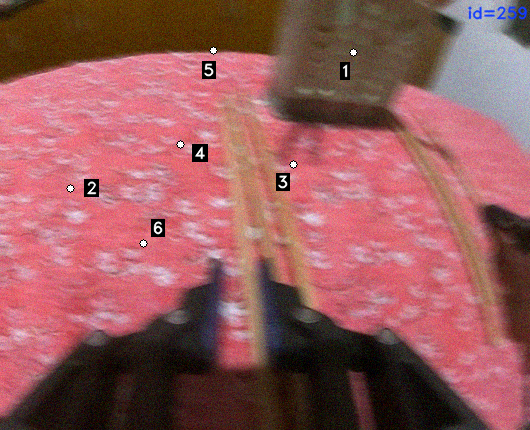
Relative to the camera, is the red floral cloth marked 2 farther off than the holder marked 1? no
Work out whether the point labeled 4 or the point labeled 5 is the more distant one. the point labeled 5
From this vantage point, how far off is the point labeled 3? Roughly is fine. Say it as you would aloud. nineteen centimetres
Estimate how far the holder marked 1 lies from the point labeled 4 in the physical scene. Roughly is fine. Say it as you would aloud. sixteen centimetres
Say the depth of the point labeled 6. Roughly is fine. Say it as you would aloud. thirteen centimetres
